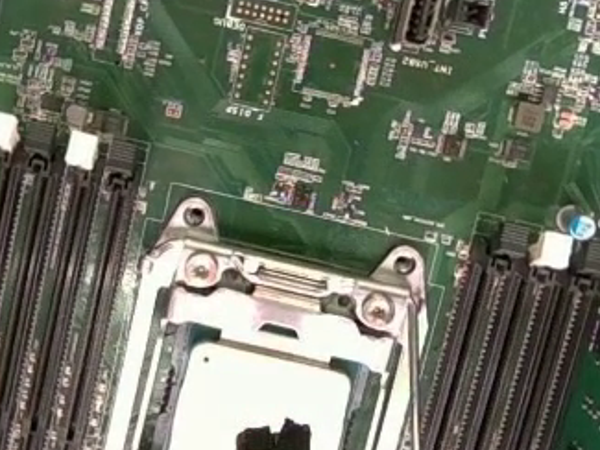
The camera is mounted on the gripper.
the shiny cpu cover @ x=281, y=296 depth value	190 mm
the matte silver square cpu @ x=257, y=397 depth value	191 mm
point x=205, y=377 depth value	189 mm
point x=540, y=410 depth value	201 mm
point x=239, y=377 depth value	190 mm
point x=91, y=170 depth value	172 mm
